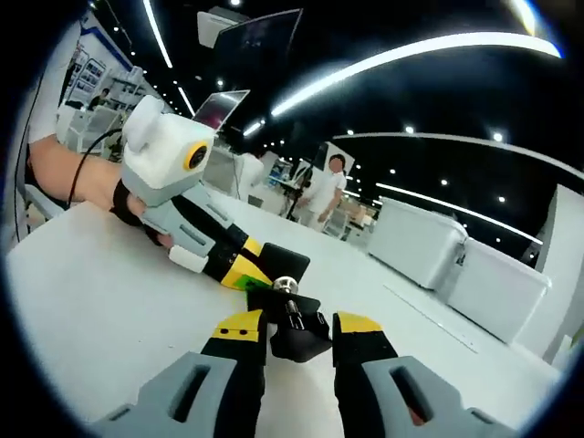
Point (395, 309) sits 29.0 centimetres from the camera.
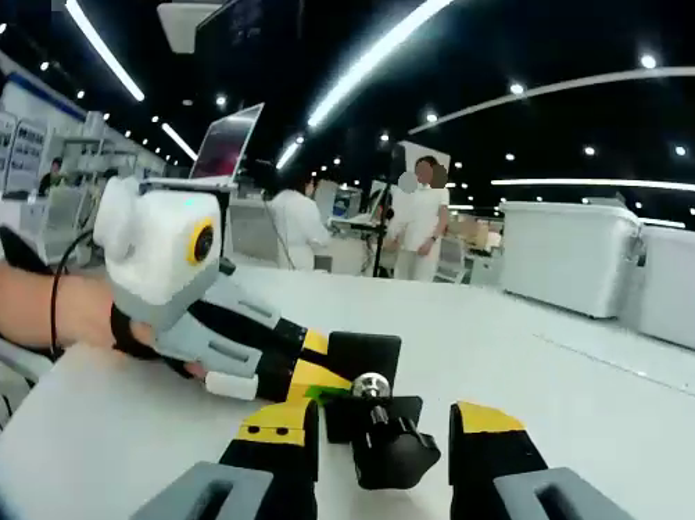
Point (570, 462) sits 10.9 centimetres from the camera.
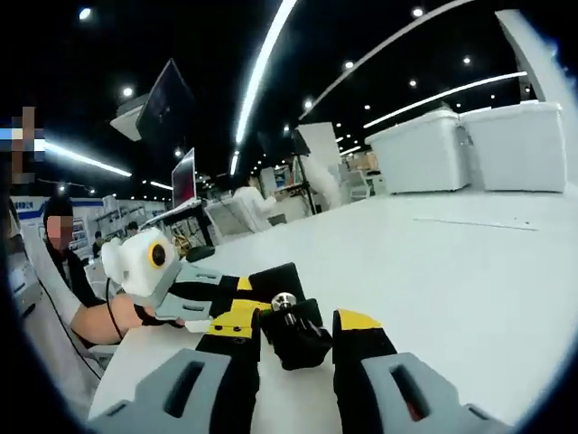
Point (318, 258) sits 32.2 centimetres from the camera.
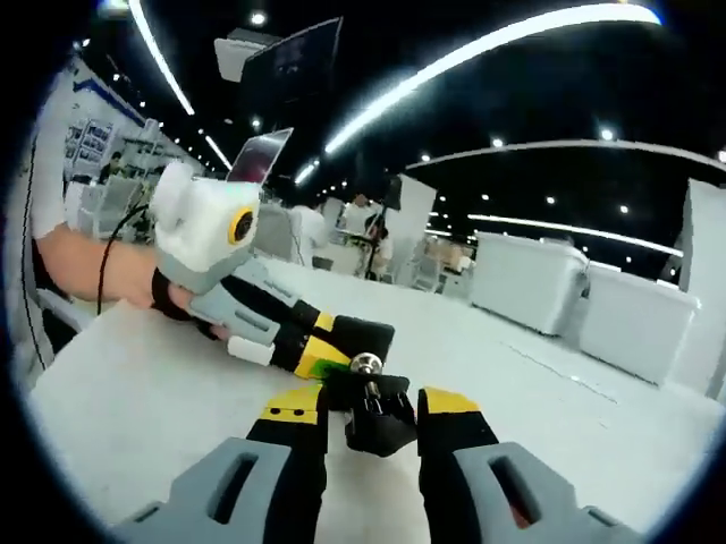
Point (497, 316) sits 77.4 centimetres from the camera.
